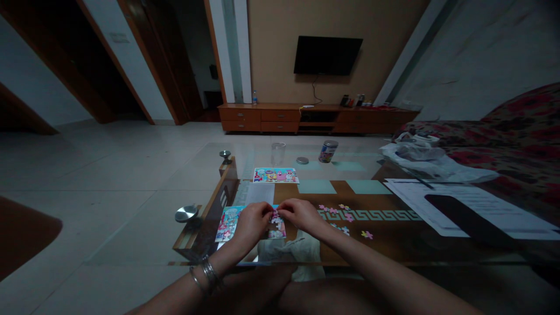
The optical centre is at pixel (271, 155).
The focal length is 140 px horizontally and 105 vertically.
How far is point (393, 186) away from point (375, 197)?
0.784 ft

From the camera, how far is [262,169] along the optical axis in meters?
0.527

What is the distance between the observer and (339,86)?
5.762ft

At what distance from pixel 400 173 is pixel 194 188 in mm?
1178

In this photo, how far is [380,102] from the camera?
6.036ft

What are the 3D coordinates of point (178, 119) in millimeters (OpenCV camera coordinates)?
(-1406, -735, 2074)

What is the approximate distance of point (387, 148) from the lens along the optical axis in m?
0.648

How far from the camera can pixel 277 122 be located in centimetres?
167.0

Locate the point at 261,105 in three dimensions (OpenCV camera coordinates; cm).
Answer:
(-13.2, -89.3, 182.2)

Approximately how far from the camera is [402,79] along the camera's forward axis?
1622 millimetres

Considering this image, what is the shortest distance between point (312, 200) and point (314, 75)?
1894 millimetres

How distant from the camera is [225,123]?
162.8cm

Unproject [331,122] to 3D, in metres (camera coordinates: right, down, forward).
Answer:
(0.782, -0.566, 1.759)

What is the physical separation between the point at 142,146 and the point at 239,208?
1.692 m

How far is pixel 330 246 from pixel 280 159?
1.242 feet

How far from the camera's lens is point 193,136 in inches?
69.15

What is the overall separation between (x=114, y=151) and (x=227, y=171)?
1524mm

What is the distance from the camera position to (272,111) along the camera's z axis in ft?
5.219
